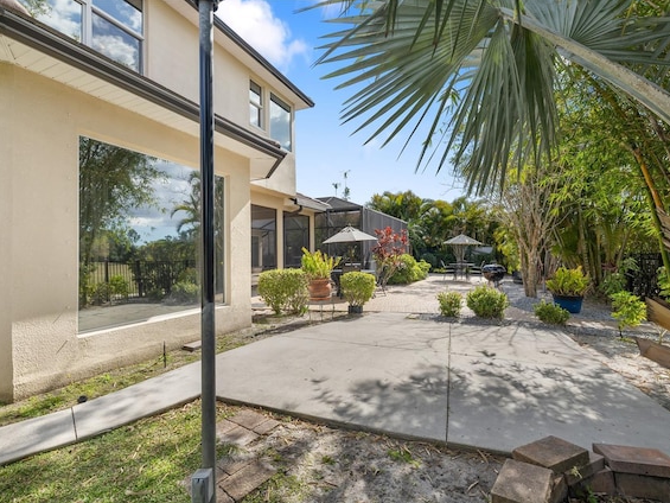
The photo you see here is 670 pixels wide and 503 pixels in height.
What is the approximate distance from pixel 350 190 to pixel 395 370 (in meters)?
42.3

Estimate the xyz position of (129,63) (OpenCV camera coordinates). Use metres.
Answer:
(-3.43, -3.14, 5.40)

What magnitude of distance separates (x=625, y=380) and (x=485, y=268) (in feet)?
37.4

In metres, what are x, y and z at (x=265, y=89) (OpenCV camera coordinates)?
(-2.06, -4.78, 9.50)

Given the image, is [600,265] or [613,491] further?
[600,265]

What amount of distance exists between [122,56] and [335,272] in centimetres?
810

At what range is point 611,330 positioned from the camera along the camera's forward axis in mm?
6439

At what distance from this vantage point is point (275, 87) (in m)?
9.78

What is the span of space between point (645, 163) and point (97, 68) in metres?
6.04

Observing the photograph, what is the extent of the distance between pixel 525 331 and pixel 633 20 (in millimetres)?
5350

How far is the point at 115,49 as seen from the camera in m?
5.17

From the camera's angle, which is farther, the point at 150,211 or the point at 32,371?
the point at 150,211

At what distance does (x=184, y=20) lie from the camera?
21.4ft

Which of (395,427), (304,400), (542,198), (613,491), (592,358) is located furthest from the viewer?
(542,198)

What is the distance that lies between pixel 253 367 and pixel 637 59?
15.5 feet

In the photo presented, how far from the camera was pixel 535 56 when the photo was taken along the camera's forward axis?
2.50 metres

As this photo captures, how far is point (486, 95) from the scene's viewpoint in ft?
8.50

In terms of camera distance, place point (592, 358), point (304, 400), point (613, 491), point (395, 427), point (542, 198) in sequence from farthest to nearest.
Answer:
point (542, 198)
point (592, 358)
point (304, 400)
point (395, 427)
point (613, 491)

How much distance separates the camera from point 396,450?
2499 mm

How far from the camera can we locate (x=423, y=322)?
7.13 metres

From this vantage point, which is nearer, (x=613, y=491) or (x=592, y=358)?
(x=613, y=491)

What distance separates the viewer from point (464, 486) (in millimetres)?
2083

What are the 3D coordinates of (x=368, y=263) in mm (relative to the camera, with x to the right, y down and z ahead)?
(1709, 634, 16459)
